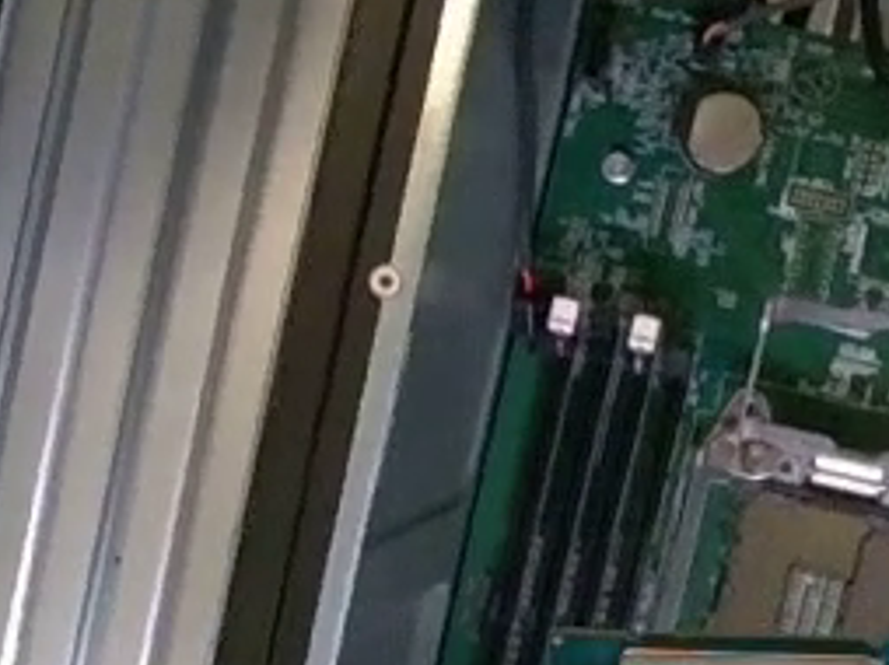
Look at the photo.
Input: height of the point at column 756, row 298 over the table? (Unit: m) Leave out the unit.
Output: 0.018
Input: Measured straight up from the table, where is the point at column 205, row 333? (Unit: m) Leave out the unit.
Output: 0.000
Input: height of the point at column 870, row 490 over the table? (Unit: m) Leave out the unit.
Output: 0.024
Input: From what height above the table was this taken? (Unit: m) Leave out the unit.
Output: 0.377
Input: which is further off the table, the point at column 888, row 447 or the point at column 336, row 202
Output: point at column 336, row 202
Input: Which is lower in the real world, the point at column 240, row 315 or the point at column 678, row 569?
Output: point at column 240, row 315
